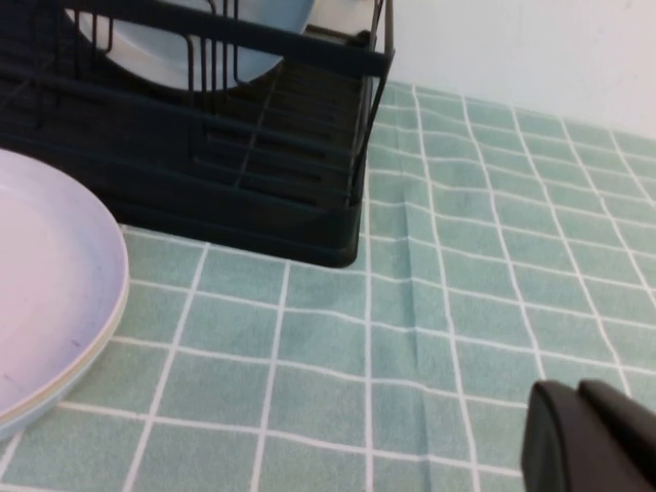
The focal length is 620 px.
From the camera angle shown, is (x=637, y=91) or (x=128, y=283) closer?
(x=128, y=283)

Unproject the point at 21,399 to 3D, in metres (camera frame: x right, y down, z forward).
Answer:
(-0.125, 0.061, 0.262)

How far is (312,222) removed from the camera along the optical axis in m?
0.37

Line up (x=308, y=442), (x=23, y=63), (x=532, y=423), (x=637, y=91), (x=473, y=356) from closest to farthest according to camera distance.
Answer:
(x=532, y=423), (x=308, y=442), (x=473, y=356), (x=23, y=63), (x=637, y=91)

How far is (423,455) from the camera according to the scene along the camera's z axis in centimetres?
29.4

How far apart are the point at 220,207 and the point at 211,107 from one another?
0.405ft

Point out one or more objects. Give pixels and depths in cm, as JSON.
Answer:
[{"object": "rack", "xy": [256, 154], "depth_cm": 44.0}]

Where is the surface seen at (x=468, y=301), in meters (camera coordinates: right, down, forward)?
(0.093, 0.030, 0.389)

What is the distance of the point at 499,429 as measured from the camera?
0.32 meters

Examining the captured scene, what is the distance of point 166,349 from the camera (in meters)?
0.31

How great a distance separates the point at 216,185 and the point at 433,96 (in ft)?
1.10

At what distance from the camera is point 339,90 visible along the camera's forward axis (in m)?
0.55

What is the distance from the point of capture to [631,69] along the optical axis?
2.004ft

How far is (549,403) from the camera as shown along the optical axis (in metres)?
0.10

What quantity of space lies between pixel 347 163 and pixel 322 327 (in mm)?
158

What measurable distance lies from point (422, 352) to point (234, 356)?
4.14 inches

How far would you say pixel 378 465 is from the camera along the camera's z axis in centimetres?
28.4

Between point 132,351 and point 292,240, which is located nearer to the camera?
point 132,351
